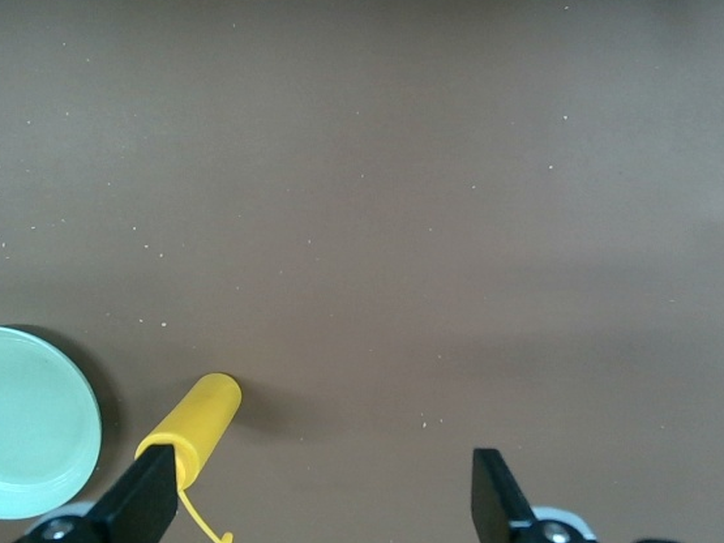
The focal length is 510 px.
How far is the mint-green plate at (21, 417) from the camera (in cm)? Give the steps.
Physical size ≈ 18.9 cm
Edges: (21, 332), (21, 517)
Size in the image = 517 − 332 = 185 px
Distance from the camera = focal length × physical size ÷ size in the image = 510 × 18.9 ÷ 185 = 52.1 cm
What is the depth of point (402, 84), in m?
0.450
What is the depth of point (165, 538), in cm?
52.9
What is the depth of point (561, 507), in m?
0.517
